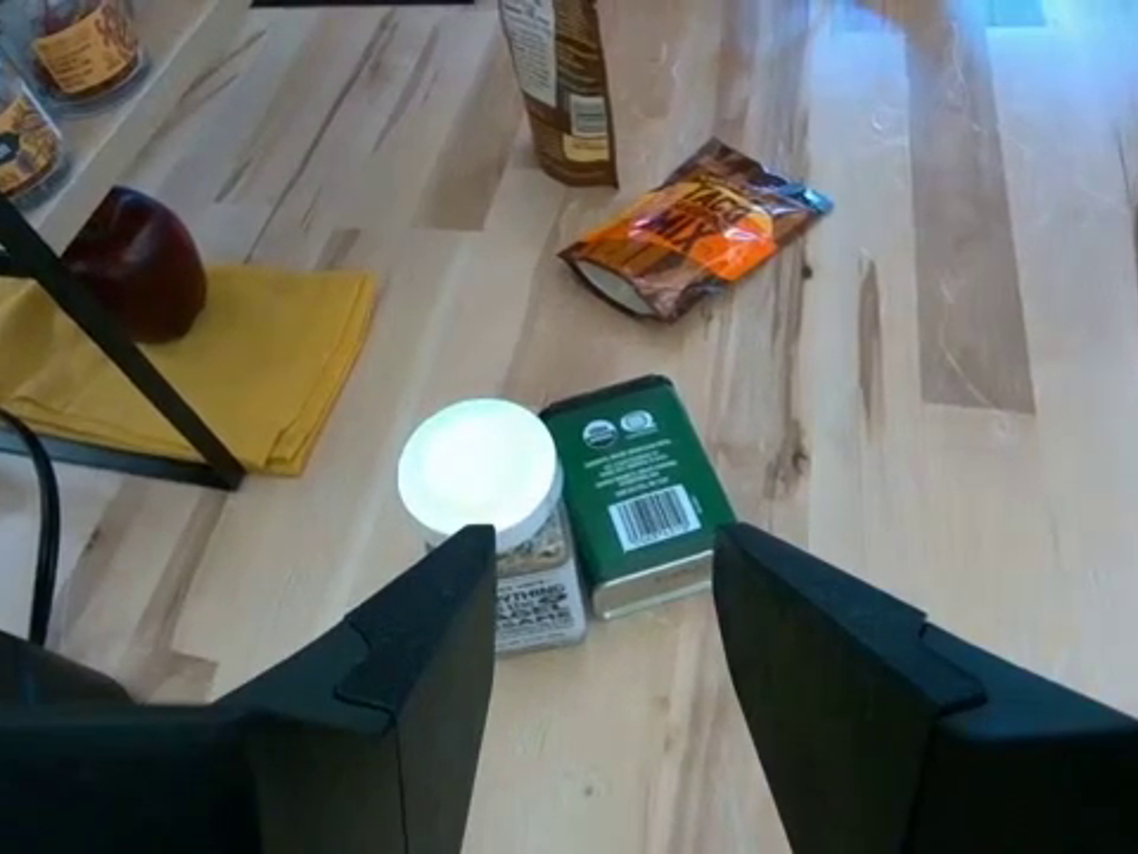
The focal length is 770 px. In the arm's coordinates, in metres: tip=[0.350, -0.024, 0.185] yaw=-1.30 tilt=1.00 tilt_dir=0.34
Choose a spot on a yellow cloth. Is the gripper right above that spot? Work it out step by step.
Yellow cloth: pixel (264, 357)
Where the gripper would land: (618, 821)
Gap right in the picture ≈ -0.159 m
Gap up in the picture ≈ 0.211 m
Picture right, in the arm's axes = (cos(yaw), sin(yaw)) = (cos(-1.30), sin(-1.30)) = (0.267, -0.964)
Picture up, in the arm's axes = (-sin(yaw), cos(yaw)) = (0.964, 0.267)
Move = gap right × picture right + gap up × picture up = -0.159 × (0.267, -0.964) + 0.211 × (0.964, 0.267) = (0.161, 0.210) m
New position = tip + move = (0.350, -0.024) + (0.161, 0.210) = (0.511, 0.186) m
Distance to move = √(0.161² + 0.210²) = 0.265 m
Lined up (within 0.02 m)? 0.265 ≥ 0.02, so no
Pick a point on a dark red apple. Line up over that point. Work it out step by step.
Dark red apple: pixel (138, 257)
Where the gripper would land: (618, 821)
Gap right in the picture ≈ -0.202 m
Gap up in the picture ≈ 0.229 m
Picture right, in the arm's axes = (cos(yaw), sin(yaw)) = (cos(-1.30), sin(-1.30)) = (0.267, -0.964)
Picture up, in the arm's axes = (-sin(yaw), cos(yaw)) = (0.964, 0.267)
Move = gap right × picture right + gap up × picture up = -0.202 × (0.267, -0.964) + 0.229 × (0.964, 0.267) = (0.167, 0.256) m
New position = tip + move = (0.350, -0.024) + (0.167, 0.256) = (0.517, 0.232) m
Distance to move = √(0.167² + 0.256²) = 0.306 m
Lined up already (within 0.02 m)? 0.306 ≥ 0.02, so no
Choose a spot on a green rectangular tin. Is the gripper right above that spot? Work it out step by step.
Green rectangular tin: pixel (636, 494)
Where the gripper would land: (618, 821)
Gap right in the picture ≈ 0.015 m
Gap up in the picture ≈ 0.104 m
Picture right, in the arm's axes = (cos(yaw), sin(yaw)) = (cos(-1.30), sin(-1.30)) = (0.267, -0.964)
Picture up, in the arm's axes = (-sin(yaw), cos(yaw)) = (0.964, 0.267)
Move = gap right × picture right + gap up × picture up = 0.015 × (0.267, -0.964) + 0.104 × (0.964, 0.267) = (0.104, 0.013) m
New position = tip + move = (0.350, -0.024) + (0.104, 0.013) = (0.454, -0.011) m
Distance to move = √(0.104² + 0.013²) = 0.105 m
Lined up (within 0.02 m)? 0.105 ≥ 0.02, so no
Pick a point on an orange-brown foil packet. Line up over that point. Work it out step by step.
Orange-brown foil packet: pixel (693, 226)
Where the gripper would land: (618, 821)
Gap right in the picture ≈ 0.059 m
Gap up in the picture ≈ 0.260 m
Picture right, in the arm's axes = (cos(yaw), sin(yaw)) = (cos(-1.30), sin(-1.30)) = (0.267, -0.964)
Picture up, in the arm's axes = (-sin(yaw), cos(yaw)) = (0.964, 0.267)
Move = gap right × picture right + gap up × picture up = 0.059 × (0.267, -0.964) + 0.260 × (0.964, 0.267) = (0.266, 0.013) m
New position = tip + move = (0.350, -0.024) + (0.266, 0.013) = (0.616, -0.011) m
Distance to move = √(0.266² + 0.013²) = 0.266 m
Lined up already (within 0.02 m)? 0.266 ≥ 0.02, so no
